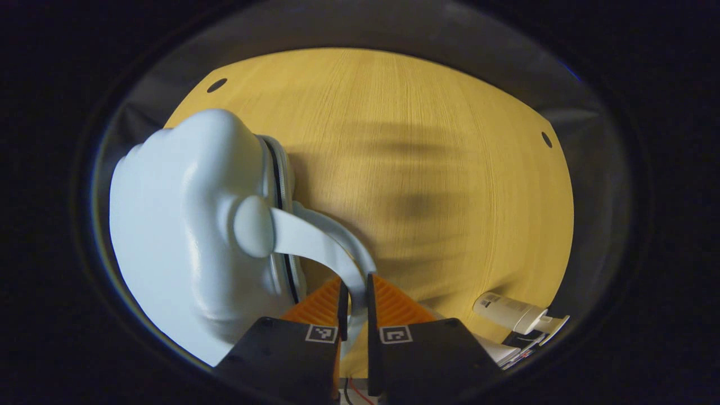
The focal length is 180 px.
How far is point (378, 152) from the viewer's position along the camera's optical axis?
0.257 meters

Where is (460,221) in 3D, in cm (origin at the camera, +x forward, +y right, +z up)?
(24.3, 15.3, -2.8)

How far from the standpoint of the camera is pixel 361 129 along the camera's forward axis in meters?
0.262

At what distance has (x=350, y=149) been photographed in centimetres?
25.7

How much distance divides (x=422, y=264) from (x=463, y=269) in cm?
7.7

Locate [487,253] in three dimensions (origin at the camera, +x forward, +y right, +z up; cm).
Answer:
(23.7, 21.4, -9.2)

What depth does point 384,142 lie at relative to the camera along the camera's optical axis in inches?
10.20

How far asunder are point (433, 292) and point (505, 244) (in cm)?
16.8

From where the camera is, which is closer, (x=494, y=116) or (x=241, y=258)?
(x=241, y=258)

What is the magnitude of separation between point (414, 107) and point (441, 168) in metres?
0.142

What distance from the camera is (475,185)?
0.826ft

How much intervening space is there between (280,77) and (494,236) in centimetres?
59.2

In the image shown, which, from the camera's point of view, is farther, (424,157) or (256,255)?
(424,157)

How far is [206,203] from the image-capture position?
73mm

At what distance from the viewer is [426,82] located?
28.5 cm

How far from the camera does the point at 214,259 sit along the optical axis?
0.072m

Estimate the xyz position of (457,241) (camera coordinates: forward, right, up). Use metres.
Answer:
(0.239, 0.148, -0.061)

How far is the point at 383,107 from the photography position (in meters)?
0.270

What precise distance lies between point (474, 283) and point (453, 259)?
0.076 meters

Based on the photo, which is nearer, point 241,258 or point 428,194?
point 241,258

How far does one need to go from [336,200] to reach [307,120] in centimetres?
16.7
